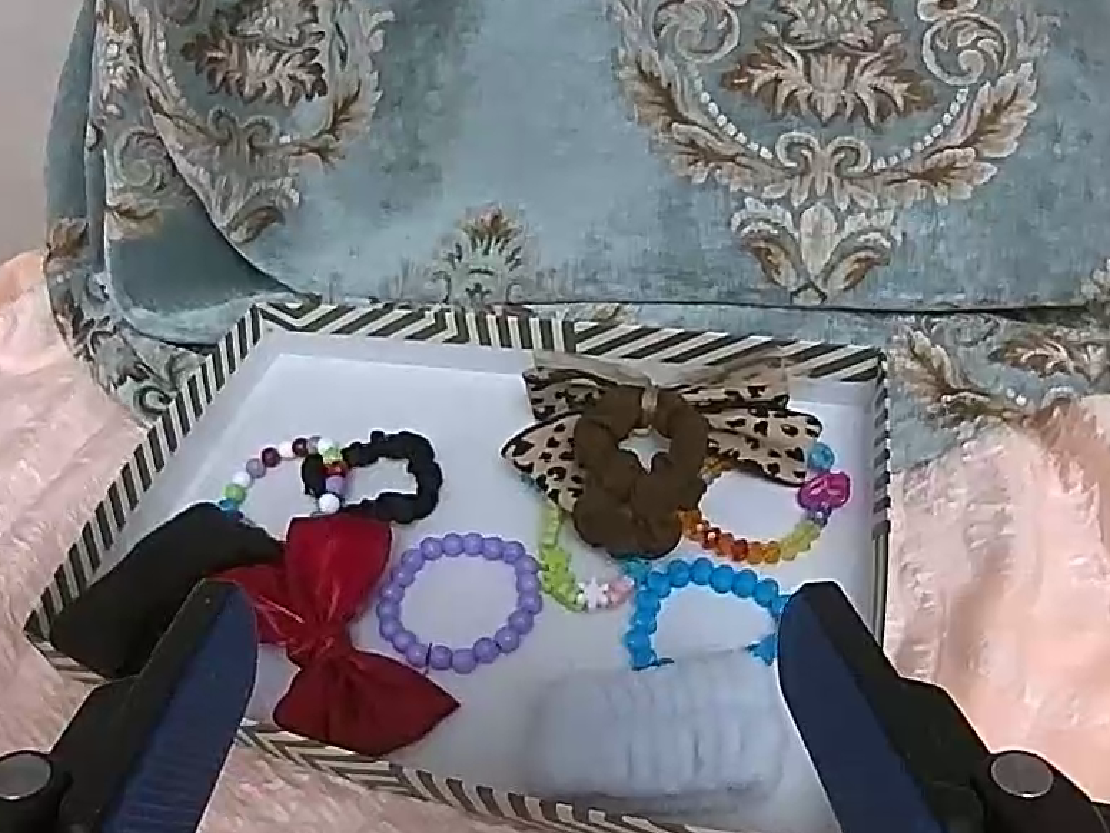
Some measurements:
If the image were wrongly displayed as its mirror image, which way would one look from the brown scrunchie at x=635, y=505 to find the red bow at x=356, y=700, left or right? Answer: right
With only rightward moves allowed in the camera's view, which of the brown scrunchie at x=635, y=505 or the red bow at x=356, y=700 should be moved to close the gap between them? Answer: the red bow
Reading this photo right to left, which comes first, the leopard bow at x=747, y=410 or the black scrunchie at x=405, y=505? Answer: the leopard bow
For a person standing opposite the camera and facing it, which side of the black scrunchie at x=405, y=505 is the leopard bow at x=747, y=410 on from their point of view, right or left? Answer: left
